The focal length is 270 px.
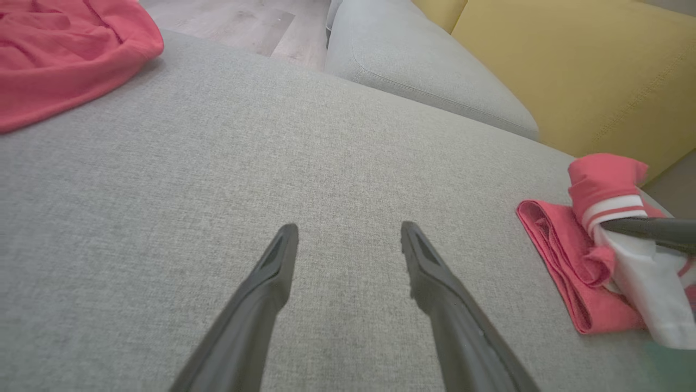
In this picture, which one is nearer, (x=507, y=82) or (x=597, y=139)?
(x=597, y=139)

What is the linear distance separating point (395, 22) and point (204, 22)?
1.073 meters

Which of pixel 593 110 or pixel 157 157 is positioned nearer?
pixel 157 157

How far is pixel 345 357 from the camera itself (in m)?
0.133

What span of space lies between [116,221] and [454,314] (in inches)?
6.61

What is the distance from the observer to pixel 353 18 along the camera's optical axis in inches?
34.96

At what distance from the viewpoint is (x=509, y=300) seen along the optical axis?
18.3cm

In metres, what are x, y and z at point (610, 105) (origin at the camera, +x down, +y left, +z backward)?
(-0.239, -0.614, -0.588)

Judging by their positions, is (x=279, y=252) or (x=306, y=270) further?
(x=306, y=270)

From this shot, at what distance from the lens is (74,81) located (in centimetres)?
18.0

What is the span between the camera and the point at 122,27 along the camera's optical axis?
0.233 metres

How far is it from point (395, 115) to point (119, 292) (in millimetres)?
301

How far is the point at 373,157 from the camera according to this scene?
0.240 meters

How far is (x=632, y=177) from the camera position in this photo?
20.9 cm

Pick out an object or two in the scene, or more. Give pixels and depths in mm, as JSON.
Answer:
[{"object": "garment", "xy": [566, 272], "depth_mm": 202}, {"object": "yellow cushion", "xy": [570, 70], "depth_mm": 697}, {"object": "grey cushion", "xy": [424, 70], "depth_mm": 622}]

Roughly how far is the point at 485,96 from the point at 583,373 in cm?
64.5

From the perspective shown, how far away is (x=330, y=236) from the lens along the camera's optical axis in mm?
172

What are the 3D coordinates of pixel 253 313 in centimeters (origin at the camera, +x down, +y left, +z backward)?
(2.7, 2.4, -6.8)
